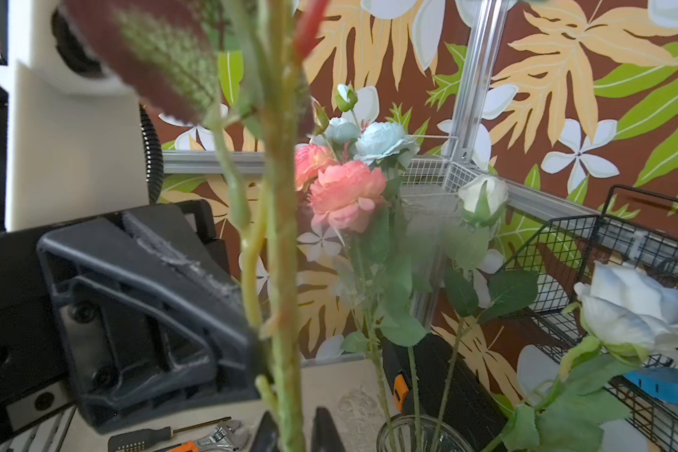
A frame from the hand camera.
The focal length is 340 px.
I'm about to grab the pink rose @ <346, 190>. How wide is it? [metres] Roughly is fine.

0.07 metres

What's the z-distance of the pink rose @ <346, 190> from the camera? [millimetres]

294 millimetres

